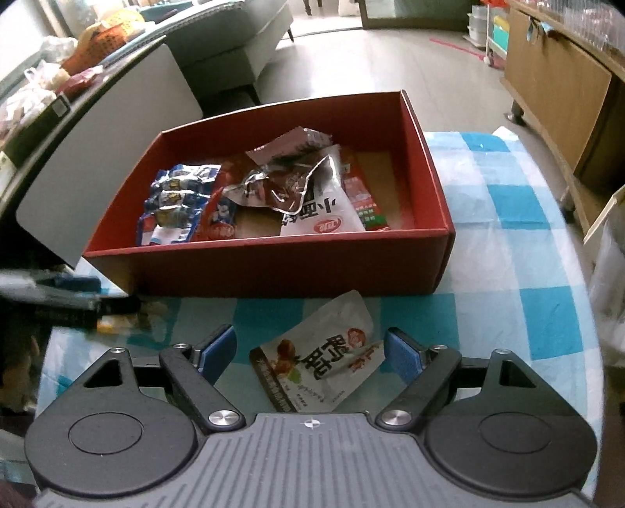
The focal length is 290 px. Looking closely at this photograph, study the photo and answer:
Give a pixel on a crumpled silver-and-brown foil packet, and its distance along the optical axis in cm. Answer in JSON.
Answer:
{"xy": [285, 184], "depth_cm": 23.7}

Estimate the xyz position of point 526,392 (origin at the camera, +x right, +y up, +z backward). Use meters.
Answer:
(0.056, -0.034, -0.056)

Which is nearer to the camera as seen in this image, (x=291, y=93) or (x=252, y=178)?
(x=252, y=178)

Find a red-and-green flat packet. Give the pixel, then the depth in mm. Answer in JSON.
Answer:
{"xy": [365, 203], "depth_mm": 238}

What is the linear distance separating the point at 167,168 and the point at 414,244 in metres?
0.294

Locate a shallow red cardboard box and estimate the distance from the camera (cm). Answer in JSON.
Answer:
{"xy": [274, 266], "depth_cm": 18.1}

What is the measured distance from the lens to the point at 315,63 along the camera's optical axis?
106.9cm

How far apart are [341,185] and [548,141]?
22.43 inches

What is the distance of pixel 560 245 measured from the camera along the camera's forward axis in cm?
18.7

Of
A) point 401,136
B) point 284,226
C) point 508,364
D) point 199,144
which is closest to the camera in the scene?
point 508,364

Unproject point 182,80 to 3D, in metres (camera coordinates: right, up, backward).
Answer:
(-0.357, 0.506, -0.625)

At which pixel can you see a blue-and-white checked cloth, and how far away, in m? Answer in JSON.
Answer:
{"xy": [504, 313], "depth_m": 0.176}

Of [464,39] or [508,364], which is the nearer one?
[508,364]

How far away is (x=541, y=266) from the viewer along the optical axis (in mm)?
184

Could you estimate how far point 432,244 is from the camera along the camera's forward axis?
0.488ft

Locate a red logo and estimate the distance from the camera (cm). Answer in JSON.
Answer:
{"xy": [327, 225], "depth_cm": 20.8}

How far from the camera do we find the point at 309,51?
3.855 feet

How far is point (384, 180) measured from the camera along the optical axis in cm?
26.4

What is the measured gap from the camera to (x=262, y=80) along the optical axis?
1.062 meters

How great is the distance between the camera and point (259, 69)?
792mm

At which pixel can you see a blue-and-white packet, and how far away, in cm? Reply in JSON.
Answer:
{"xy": [172, 203], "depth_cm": 22.8}

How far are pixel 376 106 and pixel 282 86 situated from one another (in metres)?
0.923

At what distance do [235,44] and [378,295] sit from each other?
2.768 ft
